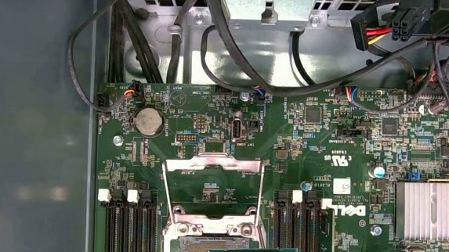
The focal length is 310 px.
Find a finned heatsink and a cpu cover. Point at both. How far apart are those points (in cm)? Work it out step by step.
Finned heatsink: pixel (429, 209), depth: about 22.0 cm
Cpu cover: pixel (211, 160), depth: about 22.9 cm
Offset across the image: about 16.0 cm
Depth offset = 22.9 - 22.0 = 0.9 cm
Total distance = sqrt(offset across the image^2 + depth offset^2) = sqrt(16.0^2 + 0.9^2) = 16.0 cm
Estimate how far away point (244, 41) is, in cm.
24.9
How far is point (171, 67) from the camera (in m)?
0.244
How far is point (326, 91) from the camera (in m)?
0.234
